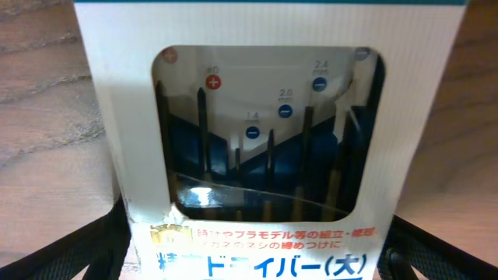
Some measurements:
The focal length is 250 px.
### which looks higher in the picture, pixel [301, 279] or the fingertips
the fingertips

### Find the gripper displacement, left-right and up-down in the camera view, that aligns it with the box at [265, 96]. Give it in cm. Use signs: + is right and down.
[0.6, -5.3]

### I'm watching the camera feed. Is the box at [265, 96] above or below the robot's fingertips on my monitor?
above

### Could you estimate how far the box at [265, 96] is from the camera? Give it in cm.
7.0

